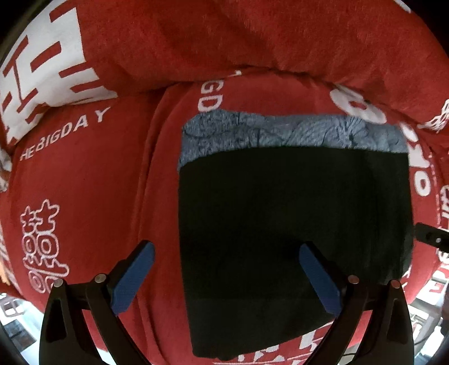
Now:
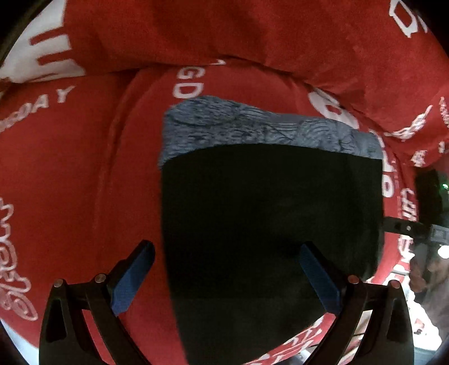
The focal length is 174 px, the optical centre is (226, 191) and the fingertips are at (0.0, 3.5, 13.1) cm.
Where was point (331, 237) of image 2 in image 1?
[343, 236]
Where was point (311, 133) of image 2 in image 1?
[311, 132]
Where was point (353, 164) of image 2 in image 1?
[371, 161]
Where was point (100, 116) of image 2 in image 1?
[137, 131]
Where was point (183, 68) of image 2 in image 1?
[204, 83]
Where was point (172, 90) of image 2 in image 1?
[196, 104]
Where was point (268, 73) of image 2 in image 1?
[285, 76]
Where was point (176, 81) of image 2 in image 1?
[199, 96]
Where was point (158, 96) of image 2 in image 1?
[184, 110]
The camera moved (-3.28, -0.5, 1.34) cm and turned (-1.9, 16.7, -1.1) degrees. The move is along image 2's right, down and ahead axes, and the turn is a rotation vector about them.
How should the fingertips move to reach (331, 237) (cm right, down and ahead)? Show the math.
Match in image 1: (343, 236)
Lens distortion: significant, but it mostly cancels in the depth
Without the rotation = (343, 236) rotated by (1.9, -16.7, 1.1) degrees = (279, 226)
Shift in x = 279 - 331 = -52 px
Pixels from centre = 279 - 226 = 53 px
Depth = (focal length * move right - pixels from centre * move ahead) / shift = (174 * (-3.28) - 53 * 1.34) / (-52) = (-570.72 - 71.02) / (-52) = -641.74 / (-52) = 12.3 cm
Right of the camera ~ 8.9 cm
Down from the camera ~ 3.9 cm
Offset = (right, down, depth) - fingertips = (8.9, 3.9, 12.3) - (0.0, 3.5, 13.1) = (8.9, 0.4, -0.8) cm
Is that point where the fingertips would close? no
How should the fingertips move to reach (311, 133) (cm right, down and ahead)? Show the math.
Match in image 1: (311, 132)
Lens distortion: significant, but it mostly cancels in the depth
Without the rotation = (311, 132) rotated by (1.9, -16.7, 1.1) degrees = (256, 132)
Shift in x = 256 - 311 = -55 px
Pixels from centre = 256 - 226 = 30 px
Depth = (focal length * move right - pixels from centre * move ahead) / shift = (174 * (-3.28) - 30 * 1.34) / (-55) = (-570.72 - 40.2) / (-55) = -610.92 / (-55) = 11.1 cm
Right of the camera ~ 6.3 cm
Down from the camera ~ -4.2 cm
Offset = (right, down, depth) - fingertips = (6.3, -4.2, 11.1) - (0.0, 3.5, 13.1) = (6.3, -7.7, -2.0) cm
Is that point where the fingertips would close? no
